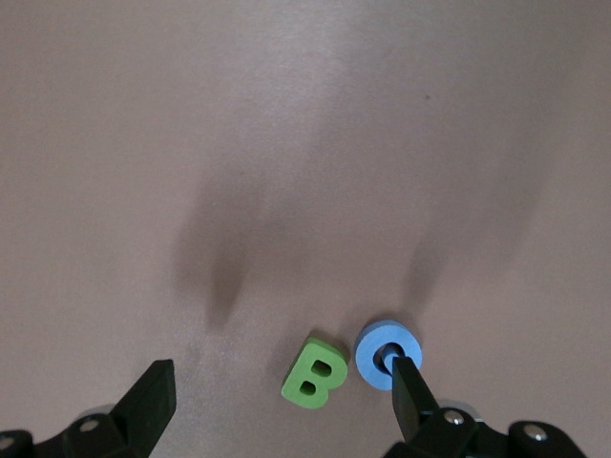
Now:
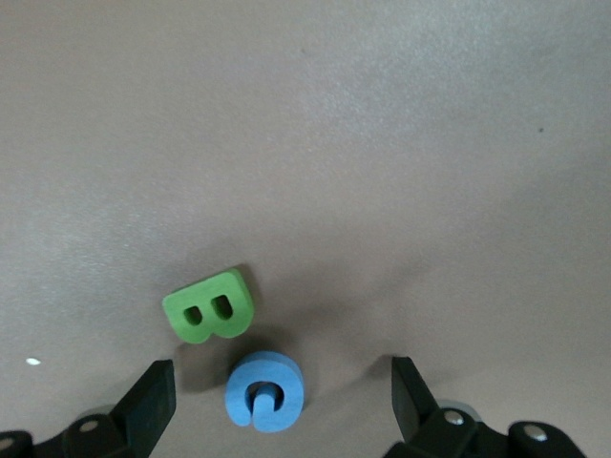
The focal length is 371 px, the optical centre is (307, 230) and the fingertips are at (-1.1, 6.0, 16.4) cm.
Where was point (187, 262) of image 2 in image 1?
[276, 357]
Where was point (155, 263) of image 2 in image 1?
[257, 374]
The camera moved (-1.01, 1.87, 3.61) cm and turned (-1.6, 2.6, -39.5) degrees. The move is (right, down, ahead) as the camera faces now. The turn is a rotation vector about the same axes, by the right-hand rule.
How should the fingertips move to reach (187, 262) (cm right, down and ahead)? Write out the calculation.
Match in image 1: (276, 357)
Lens distortion: small
Corrected for the turn = (276, 357) rotated by (1.6, -2.6, 39.5) degrees = (190, 293)
Disparity in y = 293 − 262 = 31 px
Pixels from centre = 293 − 230 = 63 px
Depth = (focal length × move down − pixels from centre × move ahead) / disparity = (371 × 1.87 − 63 × 3.61) / 31 = (693.77 − 227.43) / 31 = 466.34 / 31 = 15.0 cm
Right of the camera = (x − centre x) × depth / focal length = (187 − 307) × 15.0 / 371 = -4.9 cm
Down from the camera = (y − centre y) × depth / focal length = (262 − 230) × 15.0 / 371 = 1.3 cm
From the fingertips = (right, down, depth) − fingertips = (-4.9, 1.3, 15.0) − (-1.1, 6.0, 16.4) = (-3.8, -4.7, -1.4) cm
Between the fingers? no
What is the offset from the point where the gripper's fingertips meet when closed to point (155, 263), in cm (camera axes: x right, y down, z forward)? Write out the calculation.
Match in image 1: (257, 374)
Lens distortion: small
Corrected for the turn = (257, 374) rotated by (1.6, -2.6, 39.5) degrees = (164, 294)
Disparity in y = 294 − 263 = 31 px
Pixels from centre = 294 − 230 = 64 px
Depth = (focal length × move down − pixels from centre × move ahead) / disparity = (371 × 1.87 − 64 × 3.61) / 31 = (693.77 − 231.04) / 31 = 462.73 / 31 = 14.9 cm
Right of the camera = (x − centre x) × depth / focal length = (155 − 307) × 14.9 / 371 = -6.1 cm
Down from the camera = (y − centre y) × depth / focal length = (263 − 230) × 14.9 / 371 = 1.3 cm
From the fingertips = (right, down, depth) − fingertips = (-6.1, 1.3, 14.9) − (-1.1, 6.0, 16.4) = (-5.0, -4.7, -1.5) cm
Between the fingers? no
